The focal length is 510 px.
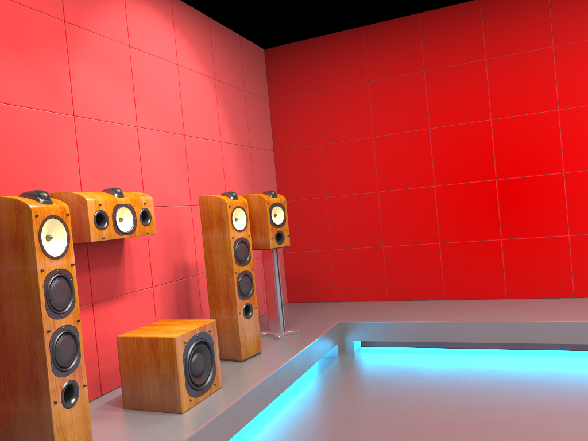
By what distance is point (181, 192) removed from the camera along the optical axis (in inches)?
139

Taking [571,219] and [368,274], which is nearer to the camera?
[571,219]

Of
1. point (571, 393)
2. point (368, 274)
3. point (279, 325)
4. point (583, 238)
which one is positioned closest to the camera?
point (571, 393)

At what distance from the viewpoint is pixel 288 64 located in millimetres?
4893

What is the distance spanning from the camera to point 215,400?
250cm

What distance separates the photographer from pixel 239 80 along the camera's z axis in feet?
14.6

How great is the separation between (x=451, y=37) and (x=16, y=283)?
12.6ft

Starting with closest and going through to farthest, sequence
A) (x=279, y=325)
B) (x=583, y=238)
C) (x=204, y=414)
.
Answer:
(x=204, y=414) < (x=279, y=325) < (x=583, y=238)

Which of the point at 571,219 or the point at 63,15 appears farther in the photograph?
the point at 571,219

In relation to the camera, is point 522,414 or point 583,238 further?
point 583,238

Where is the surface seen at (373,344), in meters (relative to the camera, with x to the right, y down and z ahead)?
(0.64, 1.00, 4.09)

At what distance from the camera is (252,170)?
4.55 meters

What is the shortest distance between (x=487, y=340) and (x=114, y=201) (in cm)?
264

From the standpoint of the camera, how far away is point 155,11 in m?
3.43

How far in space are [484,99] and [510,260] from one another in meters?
1.36

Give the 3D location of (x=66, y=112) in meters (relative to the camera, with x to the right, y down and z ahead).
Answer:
(-1.18, -0.56, 2.66)

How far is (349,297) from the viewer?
477cm

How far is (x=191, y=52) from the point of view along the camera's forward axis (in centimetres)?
379

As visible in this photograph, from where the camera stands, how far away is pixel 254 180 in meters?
4.57

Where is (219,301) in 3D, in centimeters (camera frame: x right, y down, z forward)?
(-47, 50, 318)

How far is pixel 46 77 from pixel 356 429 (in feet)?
7.78

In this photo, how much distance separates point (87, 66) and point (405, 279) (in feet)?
10.1

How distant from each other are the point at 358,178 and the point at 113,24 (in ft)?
8.10
